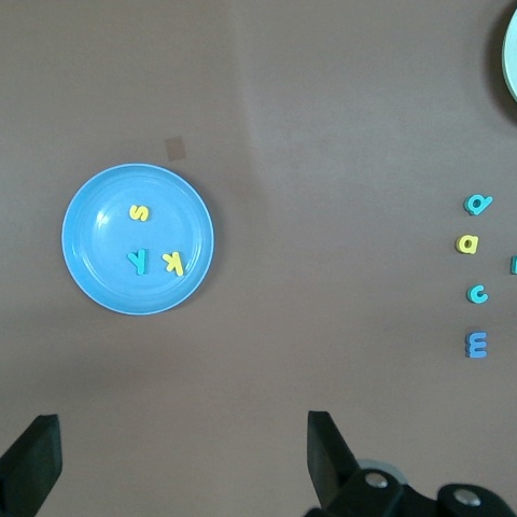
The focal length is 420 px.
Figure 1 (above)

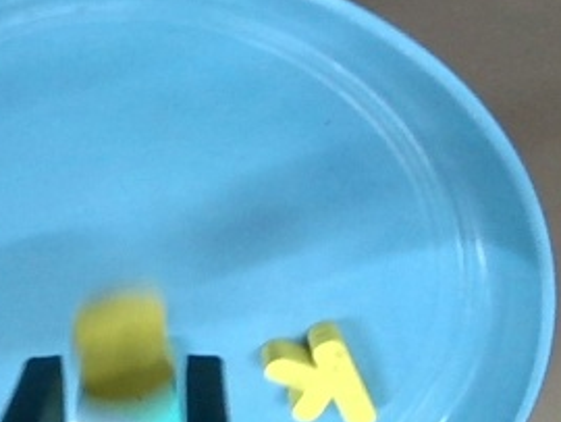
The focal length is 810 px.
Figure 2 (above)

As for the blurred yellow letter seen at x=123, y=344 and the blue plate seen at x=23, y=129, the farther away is the blue plate.
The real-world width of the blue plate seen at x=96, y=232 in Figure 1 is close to 20.0 centimeters.
